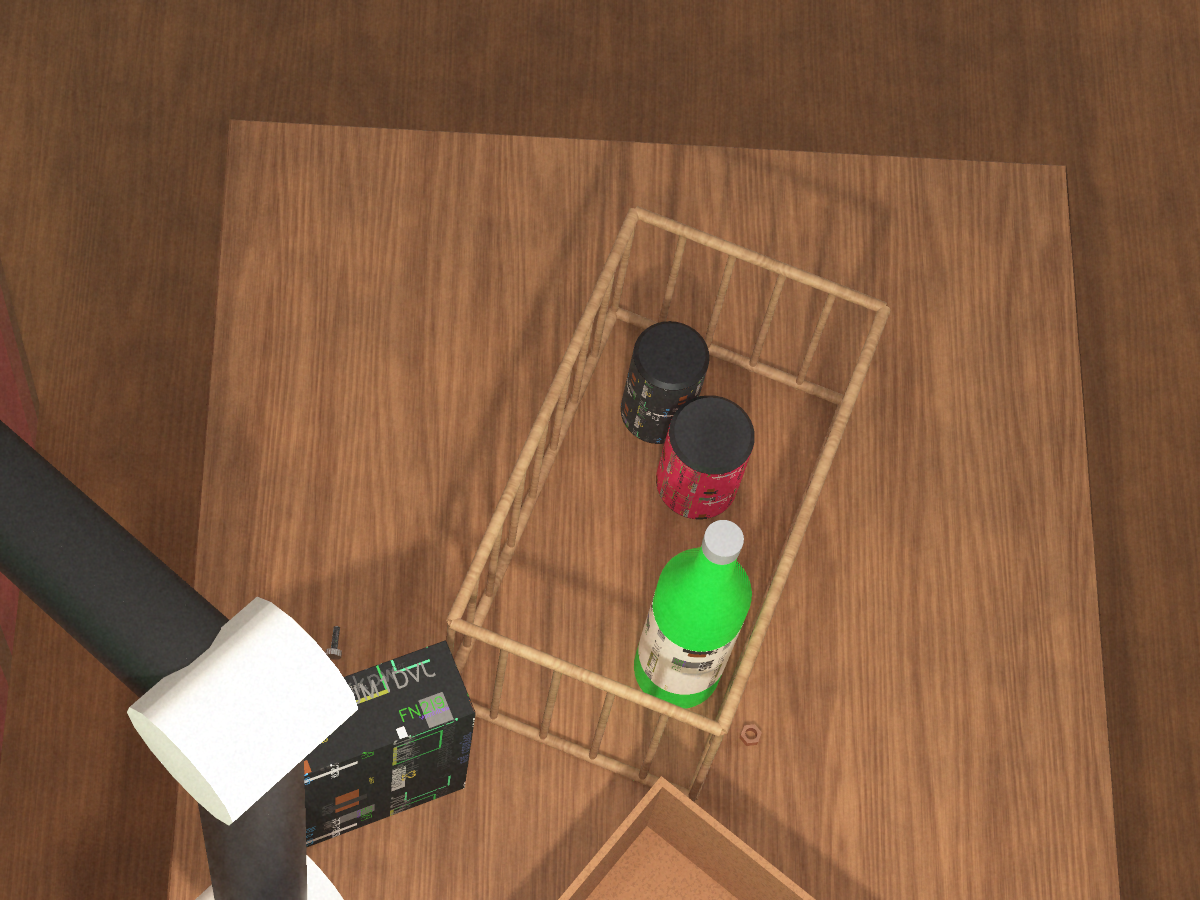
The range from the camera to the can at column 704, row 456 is 2.1 metres.
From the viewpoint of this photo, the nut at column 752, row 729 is 2.2 metres away.
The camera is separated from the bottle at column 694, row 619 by 2.0 metres.
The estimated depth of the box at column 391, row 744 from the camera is 1.9 metres.
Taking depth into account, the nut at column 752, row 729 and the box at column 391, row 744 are 0.4 metres apart.
